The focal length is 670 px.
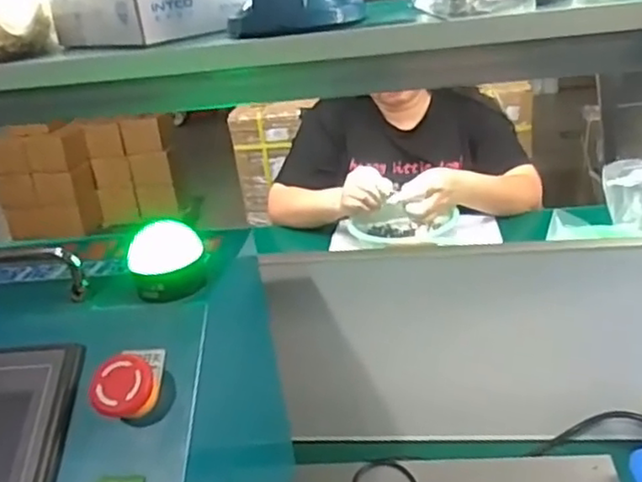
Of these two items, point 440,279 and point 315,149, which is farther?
point 315,149

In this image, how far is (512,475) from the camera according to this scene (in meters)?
0.633

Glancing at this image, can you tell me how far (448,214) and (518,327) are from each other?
1.385 ft

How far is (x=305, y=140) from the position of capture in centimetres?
134.9

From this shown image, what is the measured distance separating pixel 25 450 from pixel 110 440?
0.051 metres

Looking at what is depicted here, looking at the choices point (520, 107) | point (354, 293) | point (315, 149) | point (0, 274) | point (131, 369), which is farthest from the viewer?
point (520, 107)

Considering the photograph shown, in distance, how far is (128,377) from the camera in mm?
429

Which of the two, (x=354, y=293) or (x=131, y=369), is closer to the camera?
(x=131, y=369)

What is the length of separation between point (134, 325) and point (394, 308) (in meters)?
0.301

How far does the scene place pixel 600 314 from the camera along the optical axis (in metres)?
0.682

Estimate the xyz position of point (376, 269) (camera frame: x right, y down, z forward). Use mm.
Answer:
(58, 29, 683)

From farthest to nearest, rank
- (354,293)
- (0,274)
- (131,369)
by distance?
(354,293), (0,274), (131,369)

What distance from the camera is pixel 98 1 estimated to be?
1.803ft

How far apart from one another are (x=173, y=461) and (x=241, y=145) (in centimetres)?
192.7

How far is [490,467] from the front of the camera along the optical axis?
2.126 feet

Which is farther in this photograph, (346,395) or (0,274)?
(346,395)

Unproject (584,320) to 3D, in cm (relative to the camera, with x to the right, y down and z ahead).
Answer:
(27.7, 8.4, 68.9)

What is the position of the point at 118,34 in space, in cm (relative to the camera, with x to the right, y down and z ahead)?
(-16.2, -16.6, 53.9)

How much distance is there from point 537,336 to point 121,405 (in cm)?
45.2

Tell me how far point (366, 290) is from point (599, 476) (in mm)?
276

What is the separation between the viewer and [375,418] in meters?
0.723

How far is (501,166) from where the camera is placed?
4.324 feet

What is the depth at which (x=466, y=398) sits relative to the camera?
736mm
